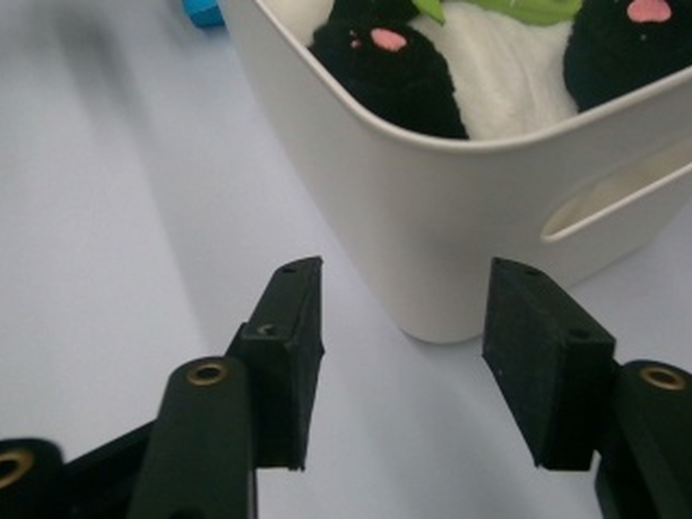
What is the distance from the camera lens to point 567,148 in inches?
4.67

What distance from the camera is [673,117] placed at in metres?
0.133

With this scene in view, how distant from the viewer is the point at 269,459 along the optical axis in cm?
7.6

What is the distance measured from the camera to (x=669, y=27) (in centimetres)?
15.7

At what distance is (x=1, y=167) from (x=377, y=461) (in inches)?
13.09

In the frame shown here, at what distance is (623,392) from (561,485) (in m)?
0.161

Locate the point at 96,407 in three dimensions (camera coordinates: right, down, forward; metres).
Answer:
(-0.126, 0.075, 0.239)

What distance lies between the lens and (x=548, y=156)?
118 millimetres

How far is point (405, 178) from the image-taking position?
5.06 inches

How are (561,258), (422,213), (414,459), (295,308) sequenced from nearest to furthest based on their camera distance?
(295,308) < (422,213) < (561,258) < (414,459)

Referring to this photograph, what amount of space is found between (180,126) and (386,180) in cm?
25.6

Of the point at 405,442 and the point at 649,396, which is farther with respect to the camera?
the point at 405,442

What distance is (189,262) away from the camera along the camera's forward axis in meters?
0.279

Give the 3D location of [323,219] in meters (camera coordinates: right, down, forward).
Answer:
(-0.013, -0.024, 0.283)

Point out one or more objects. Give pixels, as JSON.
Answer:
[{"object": "panda", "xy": [504, 65]}]

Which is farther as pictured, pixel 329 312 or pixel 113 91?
pixel 113 91

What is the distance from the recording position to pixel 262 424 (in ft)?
0.245

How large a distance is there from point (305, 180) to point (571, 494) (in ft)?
0.669
